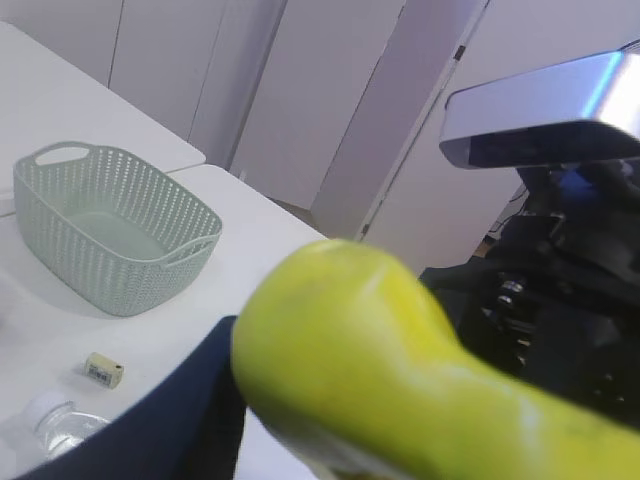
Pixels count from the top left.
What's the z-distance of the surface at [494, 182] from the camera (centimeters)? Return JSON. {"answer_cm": 167.4}
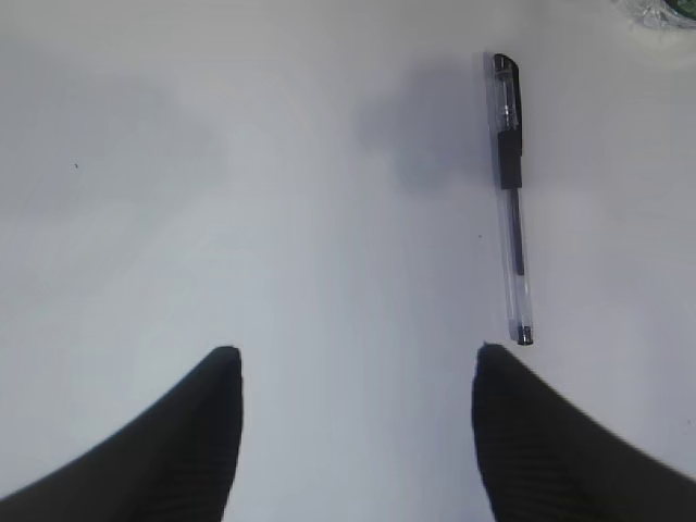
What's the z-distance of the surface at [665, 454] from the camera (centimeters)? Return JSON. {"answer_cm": 29.9}
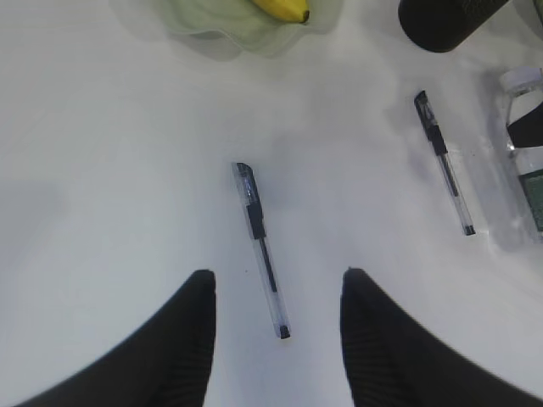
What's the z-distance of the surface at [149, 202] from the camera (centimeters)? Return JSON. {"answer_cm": 34.5}
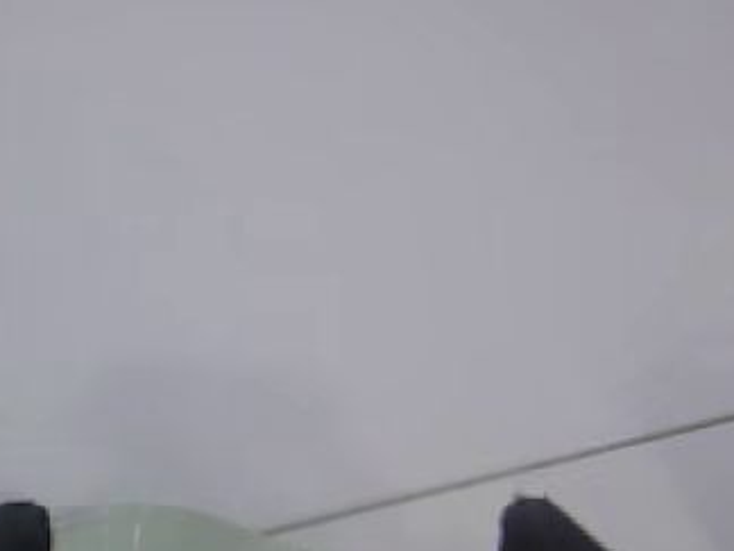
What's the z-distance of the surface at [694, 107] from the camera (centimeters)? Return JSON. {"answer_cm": 68.9}
